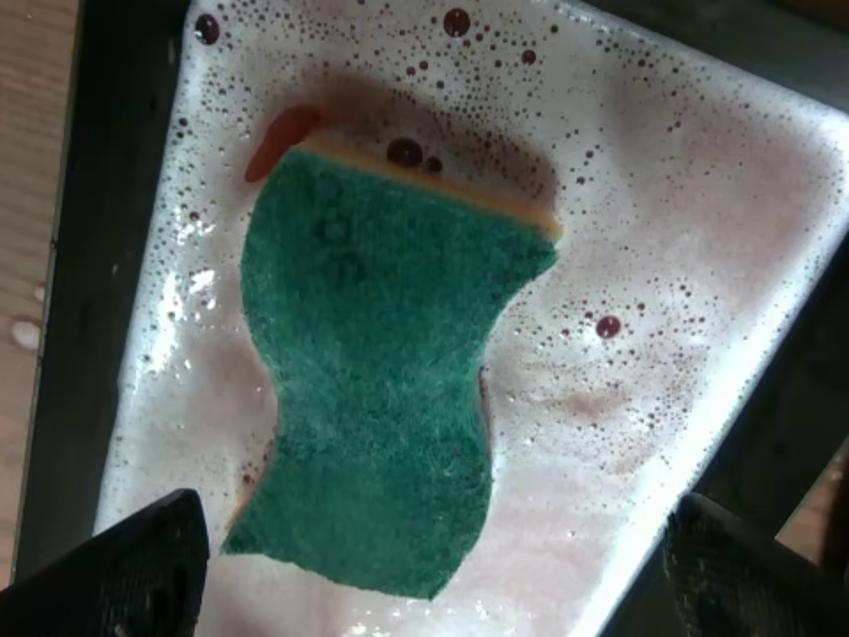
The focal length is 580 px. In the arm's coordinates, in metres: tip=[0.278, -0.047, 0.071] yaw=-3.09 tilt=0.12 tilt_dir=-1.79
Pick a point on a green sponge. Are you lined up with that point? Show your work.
Green sponge: at (381, 361)
Where the gripper would land: (425, 381)
Error right in the image ≈ -0.012 m
Error up in the image ≈ 0.006 m
Image right, in the arm's axes = (cos(yaw), sin(yaw)) = (cos(-3.09), sin(-3.09)) = (-0.999, -0.052)
Image up, in the arm's axes = (-sin(yaw), cos(yaw)) = (0.052, -0.999)
Move = error right × image right + error up × image up = -0.012 × (-0.999, -0.052) + 0.006 × (0.052, -0.999) = (0.012, -0.005) m
Target = tip + move = (0.278, -0.047) + (0.012, -0.005) = (0.290, -0.052) m
Length of the move = √(0.012² + (-0.005)²) = 0.013 m
Lined up (within 0.02 m)? 0.013 < 0.02, so yes
